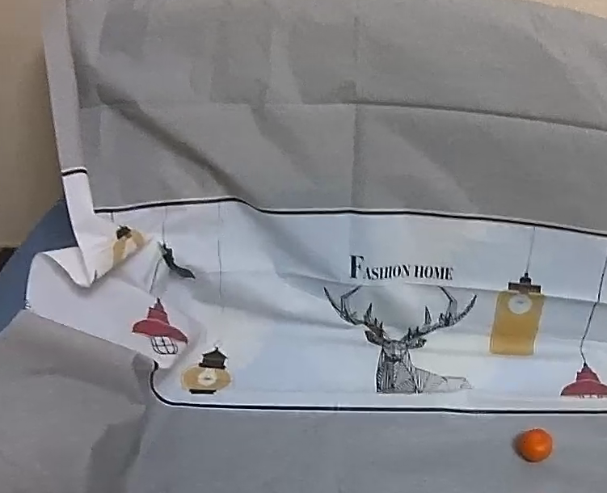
Quick one: depth of the surface at 388,94 (cm)? Answer in JSON.
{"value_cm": 65.4}
Quick one: depth of the surface at 336,392 (cm)? Answer in JSON.
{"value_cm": 71.0}
Quick one: depth of the surface at 59,43 (cm)? Answer in JSON.
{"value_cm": 64.9}
Quick one: depth of the surface at 351,38 (cm)? Answer in JSON.
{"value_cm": 64.3}
Quick one: depth of the surface at 549,491 (cm)? Answer in JSON.
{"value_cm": 59.1}
Quick one: depth of the surface at 3,236 (cm)? Answer in JSON.
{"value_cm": 110.1}
